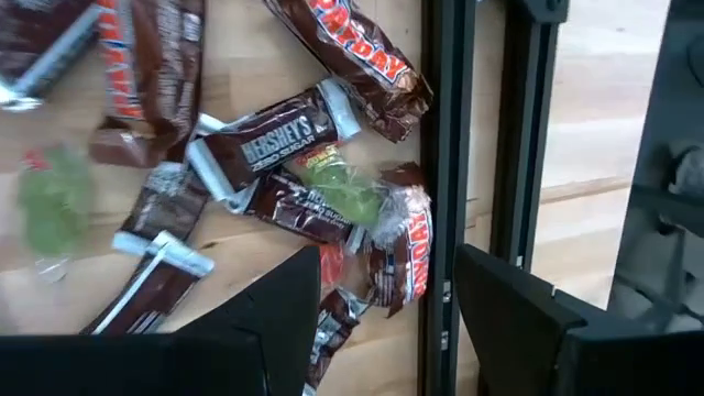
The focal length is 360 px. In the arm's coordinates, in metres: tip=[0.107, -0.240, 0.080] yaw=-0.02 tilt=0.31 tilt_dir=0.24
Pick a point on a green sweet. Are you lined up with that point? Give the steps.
Green sweet: at (343, 193)
Spot straight below the gripper: (334, 193)
Error right in the picture ~ 0.004 m
Error up in the picture ~ 0.000 m
Picture right, in the arm's axes = (cos(yaw), sin(yaw)) = (cos(-0.02), sin(-0.02)) = (1.000, -0.020)
Picture up, in the arm's axes = (-sin(yaw), cos(yaw)) = (0.020, 1.000)
Move = error right * picture right + error up * picture up = 0.004 * (1.000, -0.020) + 0.000 * (0.020, 1.000) = (0.004, 0.000) m
Goal = tip + move = (0.107, -0.240) + (0.004, 0.000) = (0.111, -0.240) m
Distance to move = sqrt(0.004**2 + 0.000**2) = 0.004 m
Lined up (within 0.02 m)? 0.004 < 0.02, so yes
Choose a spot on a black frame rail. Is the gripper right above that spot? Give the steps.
Black frame rail: at (441, 165)
Spot straight below the gripper: (334, 193)
Error right in the picture ~ 0.060 m
Error up in the picture ~ 0.011 m
Picture right, in the arm's axes = (cos(yaw), sin(yaw)) = (cos(-0.02), sin(-0.02)) = (1.000, -0.020)
Picture up, in the arm's axes = (-sin(yaw), cos(yaw)) = (0.020, 1.000)
Move = error right * picture right + error up * picture up = 0.060 * (1.000, -0.020) + 0.011 * (0.020, 1.000) = (0.060, 0.010) m
Goal = tip + move = (0.107, -0.240) + (0.060, 0.010) = (0.167, -0.230) m
Distance to move = sqrt(0.060**2 + 0.010**2) = 0.061 m
Lined up (within 0.02 m)? 0.061 >= 0.02, so no
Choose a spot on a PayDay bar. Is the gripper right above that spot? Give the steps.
PayDay bar: at (354, 46)
Spot straight below the gripper: (334, 193)
Error right in the picture ~ 0.010 m
Error up in the picture ~ 0.069 m
Picture right, in the arm's axes = (cos(yaw), sin(yaw)) = (cos(-0.02), sin(-0.02)) = (1.000, -0.020)
Picture up, in the arm's axes = (-sin(yaw), cos(yaw)) = (0.020, 1.000)
Move = error right * picture right + error up * picture up = 0.010 * (1.000, -0.020) + 0.069 * (0.020, 1.000) = (0.011, 0.069) m
Goal = tip + move = (0.107, -0.240) + (0.011, 0.069) = (0.118, -0.171) m
Distance to move = sqrt(0.011**2 + 0.069**2) = 0.070 m
Lined up (within 0.02 m)? 0.070 >= 0.02, so no
